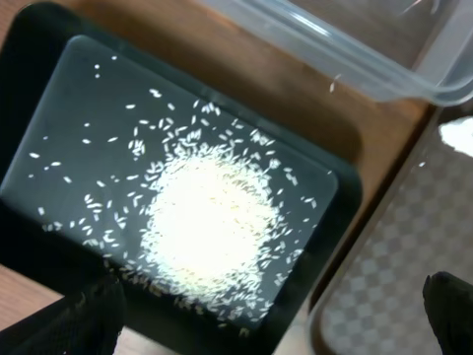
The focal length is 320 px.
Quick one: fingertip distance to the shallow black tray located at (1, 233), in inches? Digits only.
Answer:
10.5
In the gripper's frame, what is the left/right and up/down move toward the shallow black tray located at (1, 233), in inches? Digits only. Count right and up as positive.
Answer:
(-8.5, -3.1)
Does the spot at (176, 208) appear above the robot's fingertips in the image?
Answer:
yes
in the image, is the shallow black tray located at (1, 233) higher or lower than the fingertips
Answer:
higher
